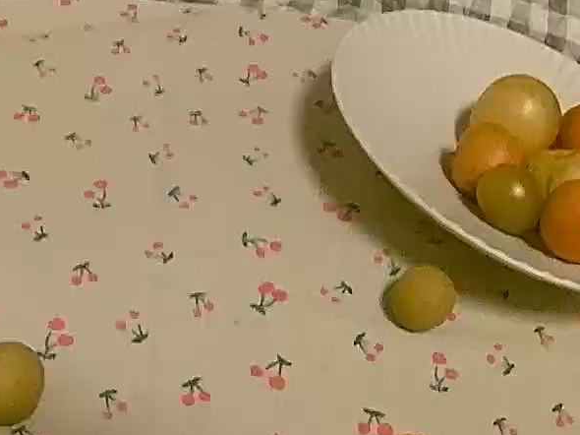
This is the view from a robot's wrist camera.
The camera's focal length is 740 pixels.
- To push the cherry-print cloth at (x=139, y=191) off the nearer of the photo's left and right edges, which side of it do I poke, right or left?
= right
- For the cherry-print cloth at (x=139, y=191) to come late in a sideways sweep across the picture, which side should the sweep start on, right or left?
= right
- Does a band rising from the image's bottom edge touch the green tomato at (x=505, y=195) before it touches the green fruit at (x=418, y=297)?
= no
